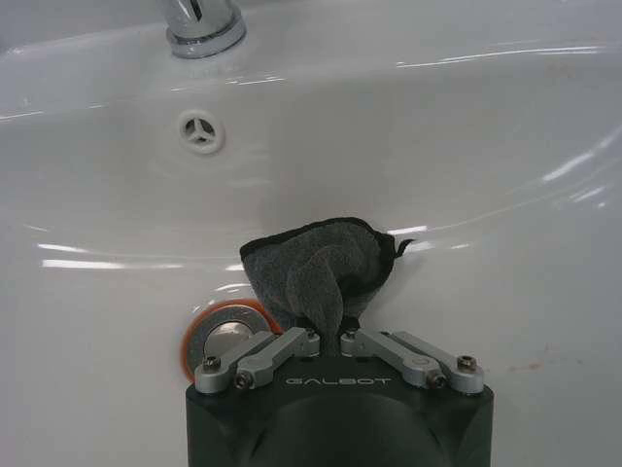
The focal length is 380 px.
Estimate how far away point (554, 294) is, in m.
0.206
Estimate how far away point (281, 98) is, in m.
0.205
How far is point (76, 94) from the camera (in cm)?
23.2
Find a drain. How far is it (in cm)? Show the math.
Position in the image: (201, 131)
Endpoints: (179, 132), (224, 132)
Span in the image = 224 - 179 = 45 px
True span ~ 2.7 cm
Depth = focal length * true span / span in the image = 380 * 2.7 / 45 = 22.8 cm
